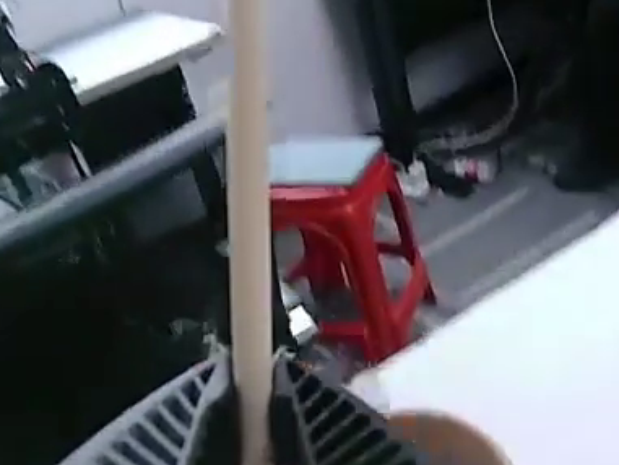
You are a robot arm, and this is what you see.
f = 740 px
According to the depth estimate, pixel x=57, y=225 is 45.6 cm from the camera.
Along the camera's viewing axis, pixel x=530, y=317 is 48.8 cm out.
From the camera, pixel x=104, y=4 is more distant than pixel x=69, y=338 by 105.7 cm.
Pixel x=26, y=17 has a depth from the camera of 153.5 cm.
